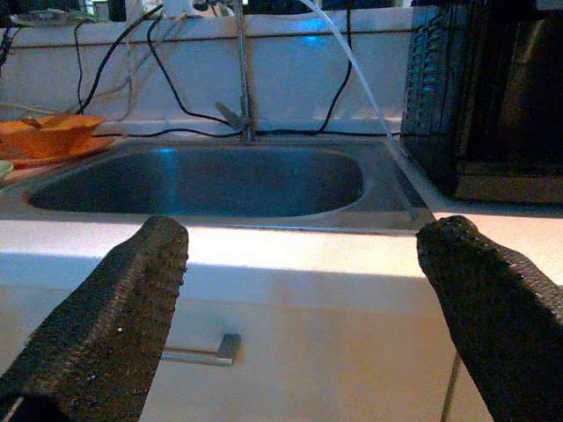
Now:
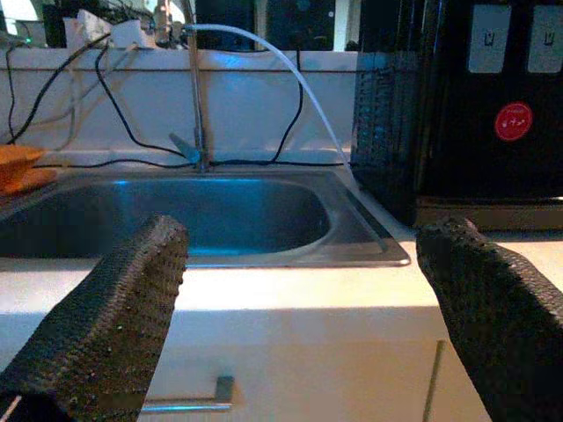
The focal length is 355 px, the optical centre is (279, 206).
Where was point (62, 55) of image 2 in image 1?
[120, 29]
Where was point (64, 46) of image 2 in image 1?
[124, 19]
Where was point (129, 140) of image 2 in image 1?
[180, 109]
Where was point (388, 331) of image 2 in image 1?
[400, 302]
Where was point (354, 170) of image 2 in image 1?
[403, 140]
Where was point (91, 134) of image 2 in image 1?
[146, 105]
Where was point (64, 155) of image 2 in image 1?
[124, 124]
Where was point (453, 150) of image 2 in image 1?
[510, 110]
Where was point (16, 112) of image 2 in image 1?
[83, 85]
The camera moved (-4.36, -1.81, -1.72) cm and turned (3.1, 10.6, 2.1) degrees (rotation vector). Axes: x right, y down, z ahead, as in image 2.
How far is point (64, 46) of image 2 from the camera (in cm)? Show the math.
In image 1: (124, 19)
Lens distortion: small
With the camera's turn undone = (124, 19) rotated by (-3.1, -10.6, -2.1) degrees = (36, 32)
Disparity in x = 36 − 64 = -28 px
Pixels from centre = 36 − 279 = -243 px
Depth = (focal length × move right − pixels from centre × move ahead) / disparity = (355 × (-4.36) − (-243) × (-1.72)) / (-28) = (-1547.8 − 417.96) / (-28) = -1965.76 / (-28) = 70.2 cm
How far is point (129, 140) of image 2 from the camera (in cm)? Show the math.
In image 1: (180, 109)
Lens distortion: small
With the camera's turn undone = (180, 109) rotated by (-3.1, -10.6, -2.1) degrees = (103, 128)
Disparity in x = 103 − 129 = -26 px
Pixels from centre = 103 − 279 = -176 px
Depth = (focal length × move right − pixels from centre × move ahead) / disparity = (355 × (-4.36) − (-176) × (-1.72)) / (-26) = (-1547.8 − 302.72) / (-26) = -1850.52 / (-26) = 71.2 cm
